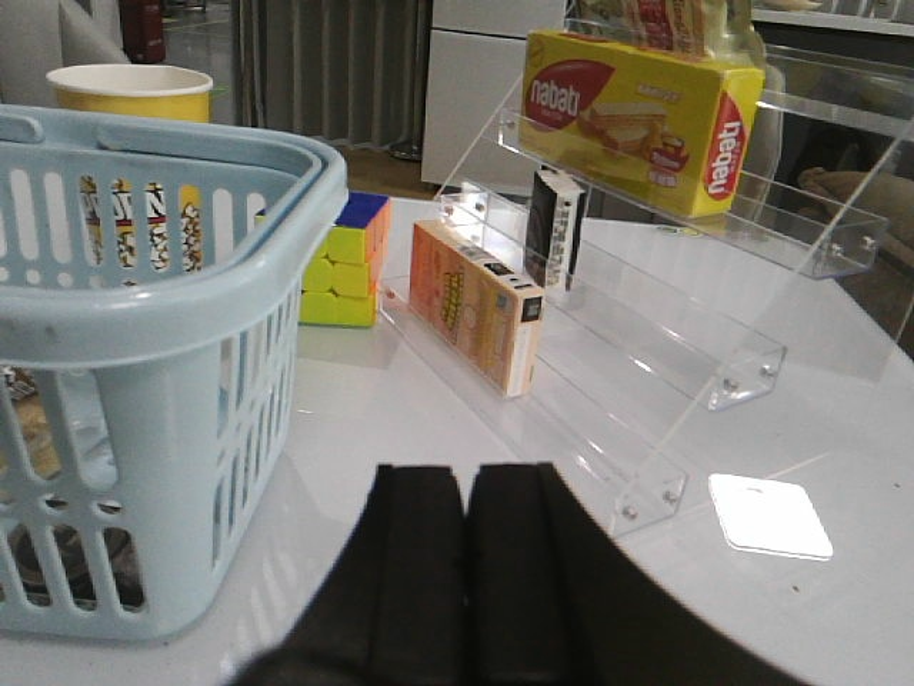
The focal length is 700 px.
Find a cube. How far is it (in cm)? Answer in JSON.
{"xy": [343, 257], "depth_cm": 55.5}
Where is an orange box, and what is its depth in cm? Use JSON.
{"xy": [471, 299], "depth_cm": 51.9}
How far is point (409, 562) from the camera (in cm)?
8.6
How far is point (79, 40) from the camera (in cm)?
153.7
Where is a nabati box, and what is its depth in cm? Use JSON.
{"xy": [636, 115], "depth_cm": 46.9}
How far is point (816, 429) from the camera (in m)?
0.52
